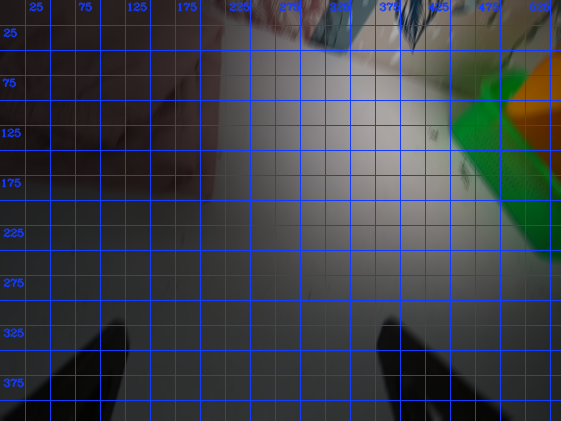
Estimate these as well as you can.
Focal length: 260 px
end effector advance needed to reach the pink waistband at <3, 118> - 0.182 metres
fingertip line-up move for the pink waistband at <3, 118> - left by 0.227 metres; up by 0.030 metres
